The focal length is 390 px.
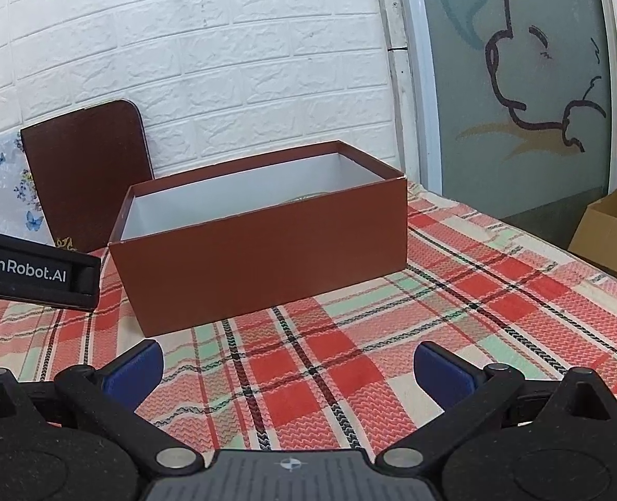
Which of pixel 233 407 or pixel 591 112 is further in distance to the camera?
pixel 591 112

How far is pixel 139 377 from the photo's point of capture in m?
0.109

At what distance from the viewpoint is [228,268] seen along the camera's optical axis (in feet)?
1.119

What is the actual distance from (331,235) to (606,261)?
3.133 ft

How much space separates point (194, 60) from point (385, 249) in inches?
17.98

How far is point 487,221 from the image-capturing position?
0.457m

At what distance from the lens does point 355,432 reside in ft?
0.693

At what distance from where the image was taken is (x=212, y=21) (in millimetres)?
560

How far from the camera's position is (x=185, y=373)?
28.4cm

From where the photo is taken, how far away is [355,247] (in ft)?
1.226

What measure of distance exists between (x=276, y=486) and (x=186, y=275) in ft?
0.985

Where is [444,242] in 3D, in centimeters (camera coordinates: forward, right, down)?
(43.1, 15.8, -0.9)

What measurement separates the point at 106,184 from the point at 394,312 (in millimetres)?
498

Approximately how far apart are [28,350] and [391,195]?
423 millimetres

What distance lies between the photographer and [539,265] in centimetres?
34.4

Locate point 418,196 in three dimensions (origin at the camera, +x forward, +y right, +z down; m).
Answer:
(0.582, 0.171, -0.084)

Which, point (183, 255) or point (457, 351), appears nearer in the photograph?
point (457, 351)

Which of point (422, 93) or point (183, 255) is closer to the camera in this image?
point (183, 255)

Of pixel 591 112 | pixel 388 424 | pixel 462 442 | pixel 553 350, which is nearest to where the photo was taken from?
pixel 462 442

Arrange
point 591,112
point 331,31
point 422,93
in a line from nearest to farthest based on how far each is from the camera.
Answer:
point 331,31 < point 422,93 < point 591,112

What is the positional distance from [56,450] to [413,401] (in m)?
0.219

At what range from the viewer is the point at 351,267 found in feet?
1.256

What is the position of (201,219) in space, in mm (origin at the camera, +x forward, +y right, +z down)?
(492, -139, -41)
